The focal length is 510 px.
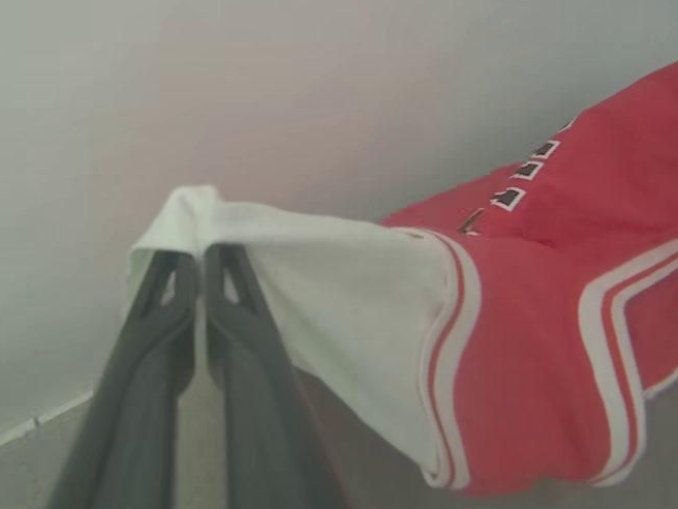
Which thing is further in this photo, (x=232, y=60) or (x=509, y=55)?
(x=509, y=55)

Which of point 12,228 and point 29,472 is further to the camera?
point 12,228

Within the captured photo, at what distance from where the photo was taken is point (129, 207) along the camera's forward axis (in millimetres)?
379

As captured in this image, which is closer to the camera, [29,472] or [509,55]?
[29,472]

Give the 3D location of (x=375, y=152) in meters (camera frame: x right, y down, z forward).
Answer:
(0.033, -0.094, 0.476)

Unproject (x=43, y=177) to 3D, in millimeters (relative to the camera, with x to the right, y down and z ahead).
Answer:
(-212, -54, 328)

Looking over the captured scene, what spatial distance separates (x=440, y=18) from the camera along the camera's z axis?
42.4 cm

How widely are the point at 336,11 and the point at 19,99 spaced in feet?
0.780

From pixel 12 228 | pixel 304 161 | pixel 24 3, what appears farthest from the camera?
pixel 304 161

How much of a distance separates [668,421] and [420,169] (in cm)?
28.8

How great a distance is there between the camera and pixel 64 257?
37.5 cm

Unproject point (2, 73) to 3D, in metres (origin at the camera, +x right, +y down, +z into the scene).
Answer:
(-0.211, -0.114, 0.274)

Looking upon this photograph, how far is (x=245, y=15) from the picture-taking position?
1.103ft

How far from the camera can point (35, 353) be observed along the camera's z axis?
1.367 feet

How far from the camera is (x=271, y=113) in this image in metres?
0.395

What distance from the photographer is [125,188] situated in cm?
36.7

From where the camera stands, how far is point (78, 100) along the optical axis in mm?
309

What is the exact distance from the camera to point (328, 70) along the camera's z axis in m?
0.398

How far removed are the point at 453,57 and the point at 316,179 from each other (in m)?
0.158

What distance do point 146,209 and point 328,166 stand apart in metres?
0.167

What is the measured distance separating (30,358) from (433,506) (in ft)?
1.159

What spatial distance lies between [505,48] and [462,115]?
0.069 meters

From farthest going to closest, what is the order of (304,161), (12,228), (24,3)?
(304,161) → (12,228) → (24,3)
